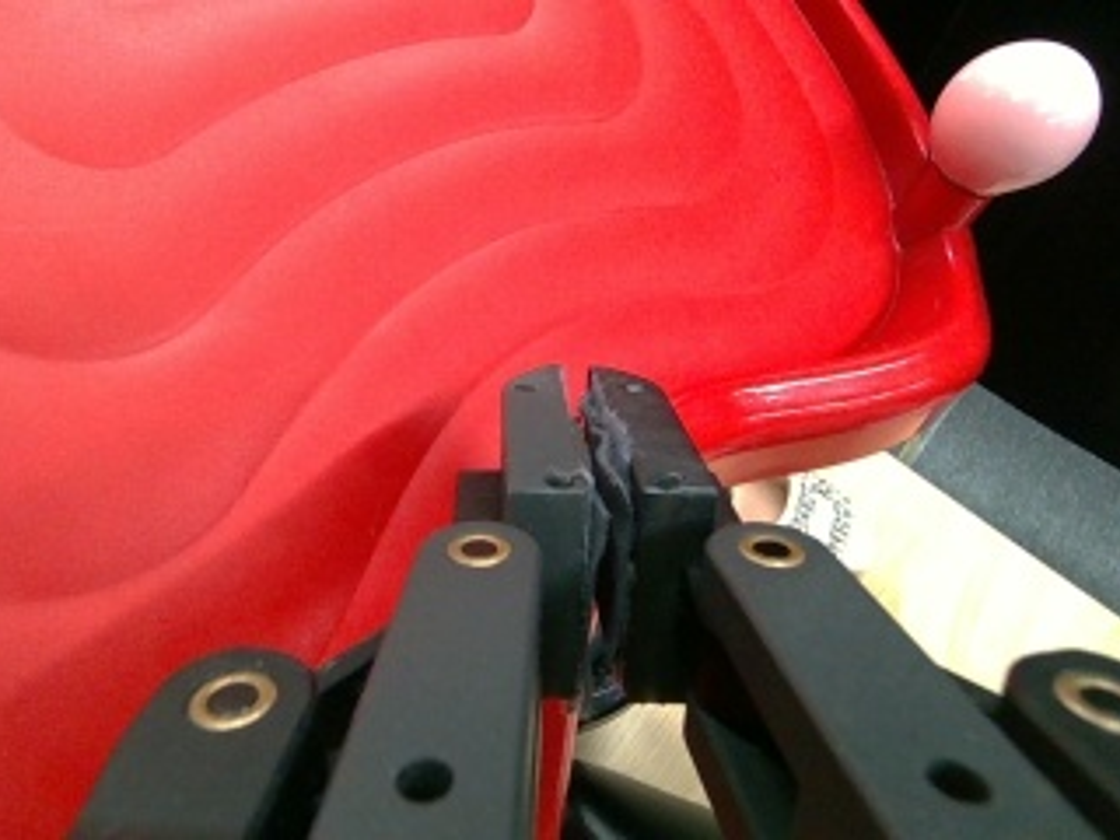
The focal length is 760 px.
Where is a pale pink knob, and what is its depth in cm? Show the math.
Position in the image: (1016, 106)
Opposite edges: (966, 66), (1067, 167)
Apparent size = sqrt((1067 - 966)^2 + (167 - 66)^2) = 143 px
Actual size: about 3.2 cm
Depth = focal length * actual size / apparent size = 760 * 3.2 / 143 = 17.0 cm
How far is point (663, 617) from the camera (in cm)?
8.4
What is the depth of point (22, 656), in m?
0.094
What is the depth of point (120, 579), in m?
0.086
